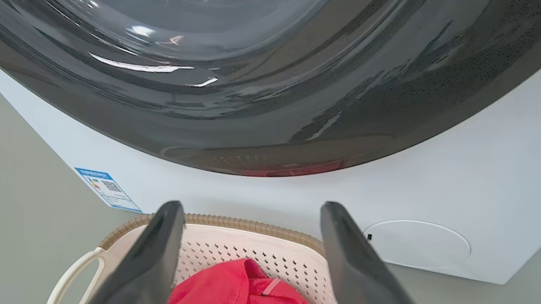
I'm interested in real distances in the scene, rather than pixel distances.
| the spot at column 537, row 54 / the spot at column 19, row 90 distance | 48.5 centimetres |
| the spot at column 393, row 104 z-depth | 21.4 centimetres |
| straight-line distance the spot at column 393, row 104 to the spot at column 276, row 44 | 8.6 centimetres |
| Distance (the spot at column 334, row 106, the spot at column 347, row 141) | 2.9 centimetres |
